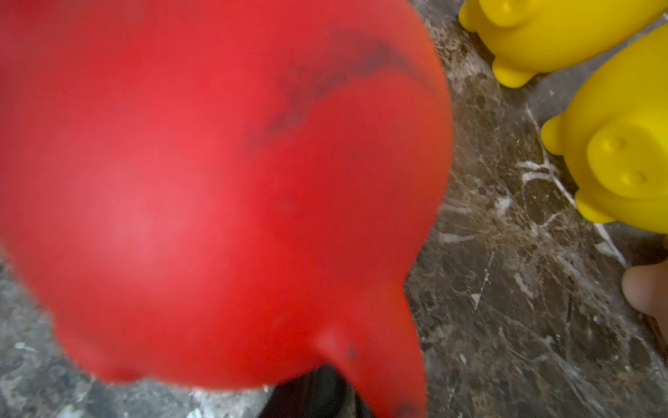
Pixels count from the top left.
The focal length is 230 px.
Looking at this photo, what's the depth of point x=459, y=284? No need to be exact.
~14 centimeters
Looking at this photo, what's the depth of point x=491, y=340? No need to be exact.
~13 centimeters
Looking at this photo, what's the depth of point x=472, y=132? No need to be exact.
~16 centimeters
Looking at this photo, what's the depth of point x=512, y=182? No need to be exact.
~16 centimeters
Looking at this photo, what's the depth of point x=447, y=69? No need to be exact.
~17 centimeters
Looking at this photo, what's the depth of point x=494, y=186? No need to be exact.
~15 centimeters
